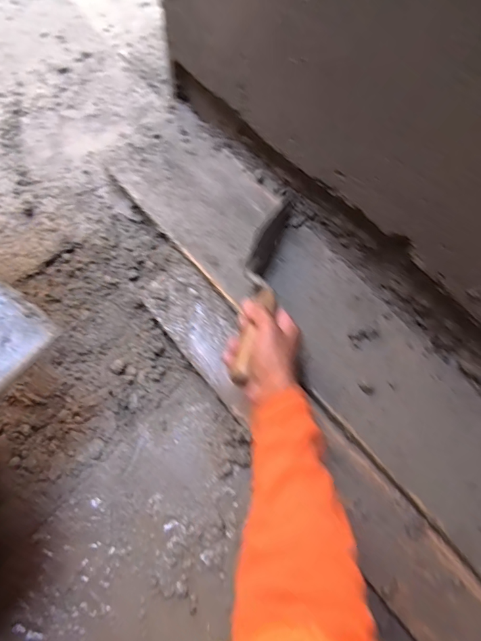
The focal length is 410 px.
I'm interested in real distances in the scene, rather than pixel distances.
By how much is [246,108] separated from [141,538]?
0.57 meters

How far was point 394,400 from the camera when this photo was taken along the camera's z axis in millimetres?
541

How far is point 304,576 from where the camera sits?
1.010 feet

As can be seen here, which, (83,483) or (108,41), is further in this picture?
(108,41)

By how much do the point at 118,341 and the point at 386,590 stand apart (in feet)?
1.57

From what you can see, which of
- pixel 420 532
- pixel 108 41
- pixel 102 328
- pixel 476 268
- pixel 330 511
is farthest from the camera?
pixel 108 41

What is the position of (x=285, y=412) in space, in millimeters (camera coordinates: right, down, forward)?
(44, 90, 399)

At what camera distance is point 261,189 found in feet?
2.04

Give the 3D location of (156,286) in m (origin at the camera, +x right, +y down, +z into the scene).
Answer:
(-0.122, -0.049, 0.592)

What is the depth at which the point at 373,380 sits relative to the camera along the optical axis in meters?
0.55

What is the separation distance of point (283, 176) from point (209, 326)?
247 millimetres

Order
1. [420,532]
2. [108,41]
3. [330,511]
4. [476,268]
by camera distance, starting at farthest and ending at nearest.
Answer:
[108,41] > [420,532] > [476,268] > [330,511]

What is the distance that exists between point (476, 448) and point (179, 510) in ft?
1.29

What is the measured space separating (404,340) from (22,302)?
18.70 inches

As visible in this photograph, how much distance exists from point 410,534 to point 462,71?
19.62 inches

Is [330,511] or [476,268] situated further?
[476,268]

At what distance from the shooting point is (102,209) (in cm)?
65.7

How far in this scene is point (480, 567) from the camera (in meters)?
0.49

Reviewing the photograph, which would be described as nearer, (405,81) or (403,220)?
(405,81)

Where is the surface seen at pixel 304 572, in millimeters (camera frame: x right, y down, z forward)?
(49, 192, 310)

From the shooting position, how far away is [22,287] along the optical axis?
63.0 centimetres

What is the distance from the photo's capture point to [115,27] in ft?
2.78

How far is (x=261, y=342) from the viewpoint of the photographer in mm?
447
